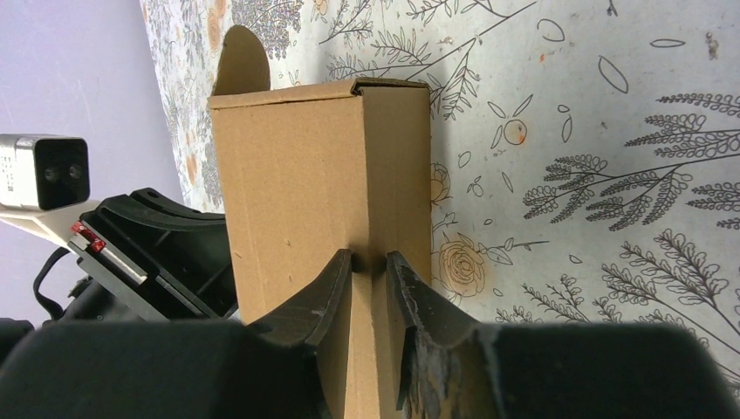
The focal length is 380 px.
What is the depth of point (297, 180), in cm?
15.5
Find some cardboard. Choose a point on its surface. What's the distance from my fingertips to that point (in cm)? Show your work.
Where the fingertips would meet: pixel (371, 260), depth ≈ 14.9 cm
Cardboard: pixel (322, 144), depth ≈ 14.2 cm
Forward = object depth - fingertip depth = 14.2 - 14.9 = -0.7 cm
Right of the fingertips ≈ -1.8 cm
Down from the fingertips ≈ -4.4 cm
Total distance = √(forward² + right² + down²) = √((-0.7)² + (-1.8)² + (-4.4)²) = 4.8 cm
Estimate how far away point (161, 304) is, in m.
0.223
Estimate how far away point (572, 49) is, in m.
0.115
